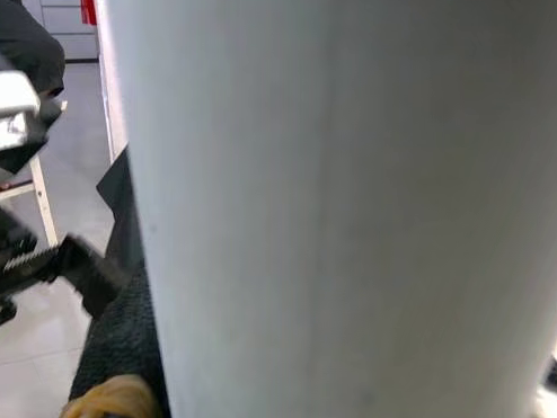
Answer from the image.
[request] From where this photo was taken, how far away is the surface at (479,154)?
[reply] 44 mm
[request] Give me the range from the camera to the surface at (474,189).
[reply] 46 mm
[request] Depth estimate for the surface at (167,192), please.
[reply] 51 mm
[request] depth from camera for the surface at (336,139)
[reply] 43 mm
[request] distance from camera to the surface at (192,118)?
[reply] 45 mm
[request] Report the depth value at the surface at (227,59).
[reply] 42 mm
